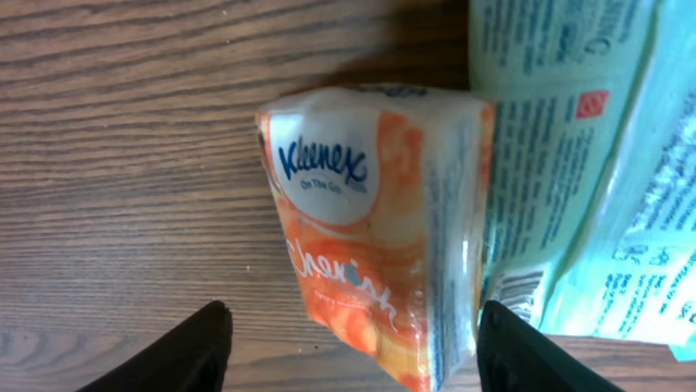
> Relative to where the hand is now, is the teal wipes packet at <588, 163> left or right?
My answer: right.
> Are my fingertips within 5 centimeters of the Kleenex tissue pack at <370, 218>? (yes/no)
yes
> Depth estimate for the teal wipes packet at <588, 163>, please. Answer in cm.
7.3 centimeters from the camera.
